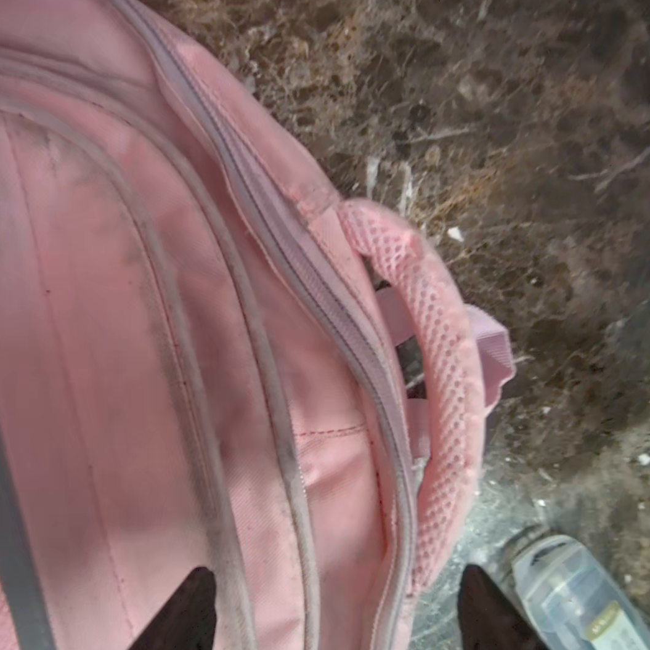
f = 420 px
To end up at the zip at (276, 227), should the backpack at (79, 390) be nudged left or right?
right
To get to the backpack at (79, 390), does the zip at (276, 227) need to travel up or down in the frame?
down
